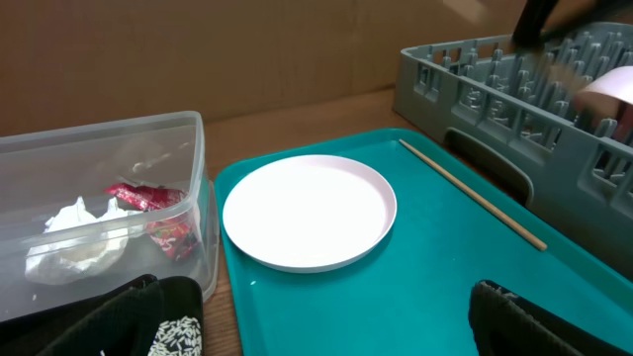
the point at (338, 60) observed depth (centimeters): 61.2
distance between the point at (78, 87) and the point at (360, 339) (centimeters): 54.5
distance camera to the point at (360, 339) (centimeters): 24.6
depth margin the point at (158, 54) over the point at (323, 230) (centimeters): 17.0
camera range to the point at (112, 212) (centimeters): 32.8
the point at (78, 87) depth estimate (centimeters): 49.5
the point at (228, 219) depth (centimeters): 33.8
